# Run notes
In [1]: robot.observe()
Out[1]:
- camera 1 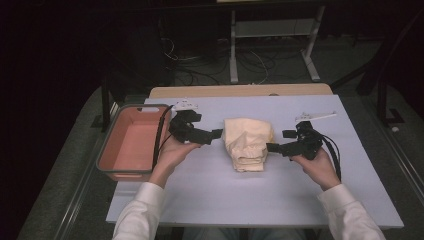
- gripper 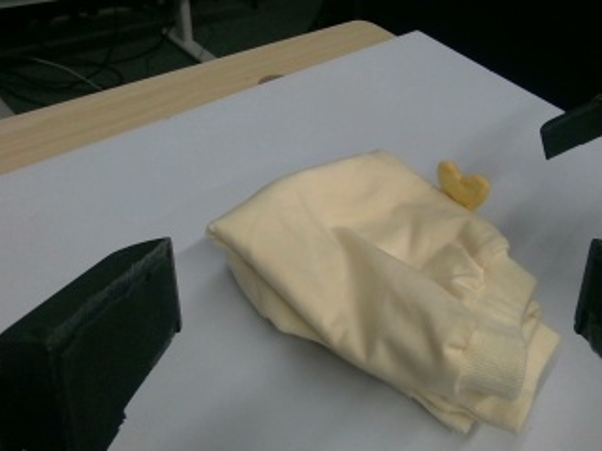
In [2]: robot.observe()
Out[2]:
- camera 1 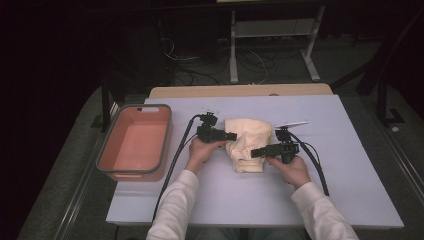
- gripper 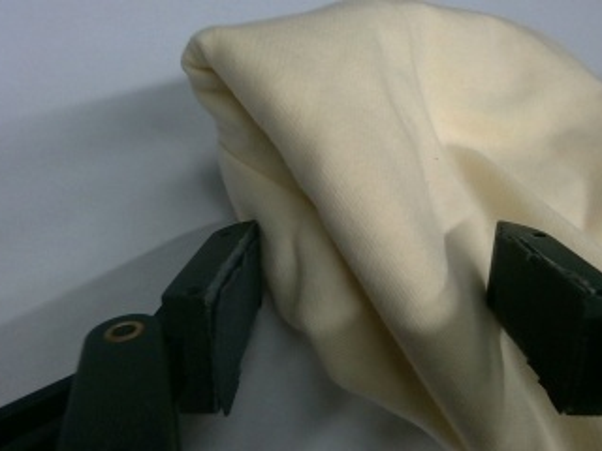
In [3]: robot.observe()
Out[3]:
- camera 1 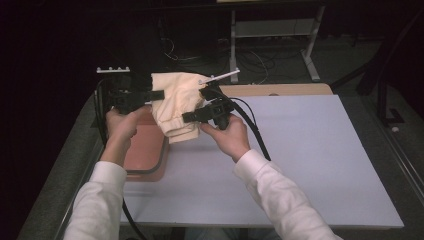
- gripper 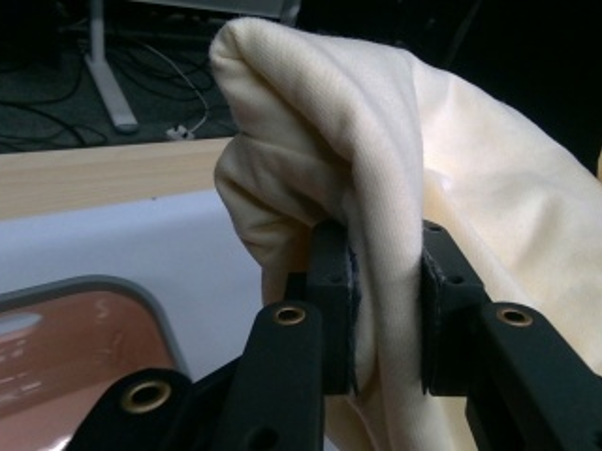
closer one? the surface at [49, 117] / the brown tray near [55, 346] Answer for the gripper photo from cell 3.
The brown tray near [55, 346]
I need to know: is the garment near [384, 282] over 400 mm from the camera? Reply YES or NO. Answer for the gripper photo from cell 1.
NO
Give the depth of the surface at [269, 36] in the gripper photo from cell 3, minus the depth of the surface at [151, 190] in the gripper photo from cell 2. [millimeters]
-20 mm
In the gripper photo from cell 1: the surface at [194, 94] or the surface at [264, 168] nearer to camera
The surface at [264, 168]
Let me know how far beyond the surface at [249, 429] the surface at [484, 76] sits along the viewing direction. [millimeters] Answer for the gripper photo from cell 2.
38 mm
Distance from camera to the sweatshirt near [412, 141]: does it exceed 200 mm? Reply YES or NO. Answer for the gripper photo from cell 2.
NO
